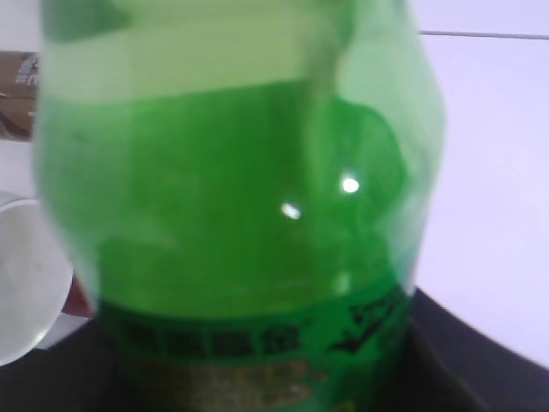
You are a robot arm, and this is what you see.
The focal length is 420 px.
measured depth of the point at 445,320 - 0.08 m
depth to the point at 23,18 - 0.26 m
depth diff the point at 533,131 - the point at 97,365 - 0.24 m
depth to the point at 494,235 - 0.33 m
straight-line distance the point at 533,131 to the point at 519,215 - 0.06 m
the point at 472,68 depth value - 0.31 m
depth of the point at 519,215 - 0.32 m
